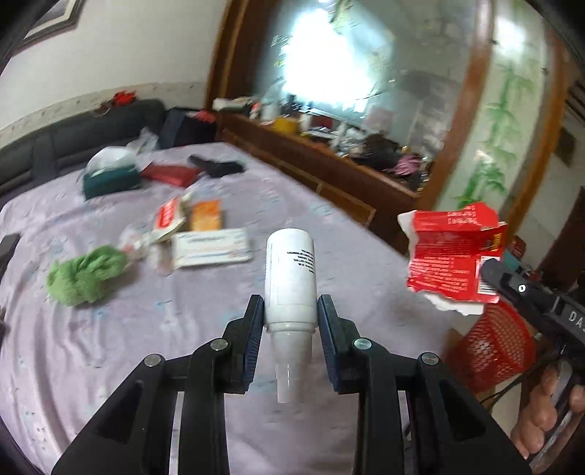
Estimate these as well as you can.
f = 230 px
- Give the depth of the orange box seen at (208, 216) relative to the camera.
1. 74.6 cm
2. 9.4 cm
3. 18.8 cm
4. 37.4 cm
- 4
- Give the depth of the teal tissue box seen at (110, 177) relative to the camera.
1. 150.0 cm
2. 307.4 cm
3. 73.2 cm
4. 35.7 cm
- 4
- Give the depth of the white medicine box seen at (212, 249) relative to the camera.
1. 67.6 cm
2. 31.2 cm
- 2
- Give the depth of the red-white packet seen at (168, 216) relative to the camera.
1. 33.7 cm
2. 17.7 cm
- 1
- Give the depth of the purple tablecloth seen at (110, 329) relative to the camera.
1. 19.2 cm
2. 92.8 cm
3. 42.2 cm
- 1
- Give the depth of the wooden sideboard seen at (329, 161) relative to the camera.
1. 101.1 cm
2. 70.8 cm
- 2
